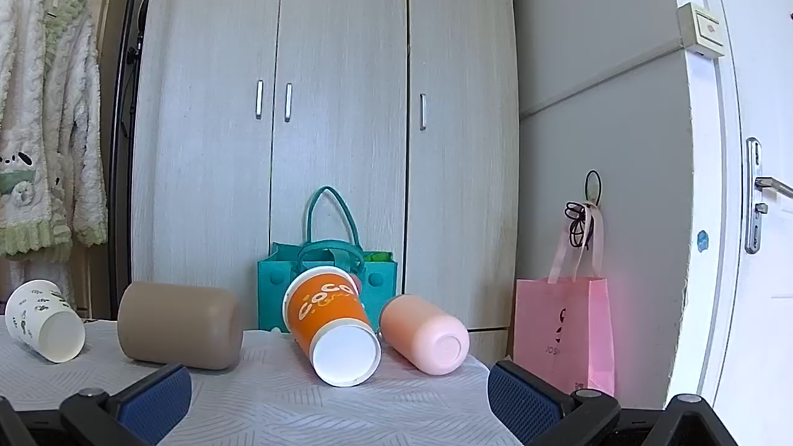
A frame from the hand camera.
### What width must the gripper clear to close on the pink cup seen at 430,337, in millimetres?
Probably around 56 mm.

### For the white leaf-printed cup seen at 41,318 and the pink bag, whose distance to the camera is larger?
the pink bag

